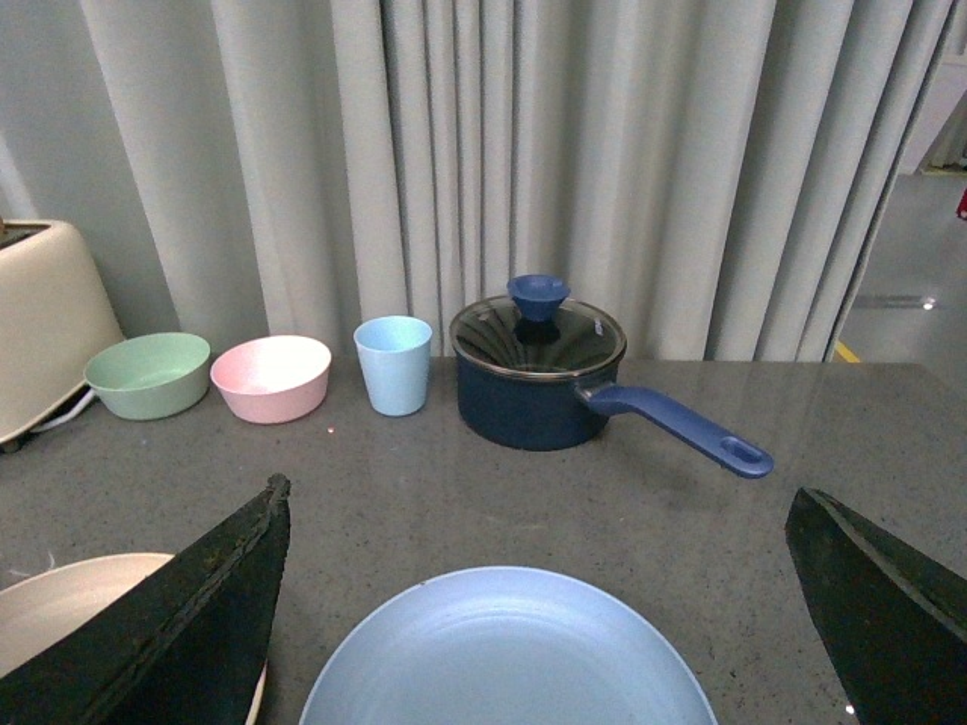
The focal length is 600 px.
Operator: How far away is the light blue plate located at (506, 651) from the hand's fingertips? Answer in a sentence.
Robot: Measured from the fingertips, the light blue plate located at (506, 651) is 315mm away.
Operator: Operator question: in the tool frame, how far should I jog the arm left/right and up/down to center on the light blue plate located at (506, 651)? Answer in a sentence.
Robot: To center the light blue plate located at (506, 651) on the tool axis, the gripper moves 6mm right and 271mm down.
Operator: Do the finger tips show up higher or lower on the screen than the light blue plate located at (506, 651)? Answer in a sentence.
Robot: The finger tips are higher in the photo.
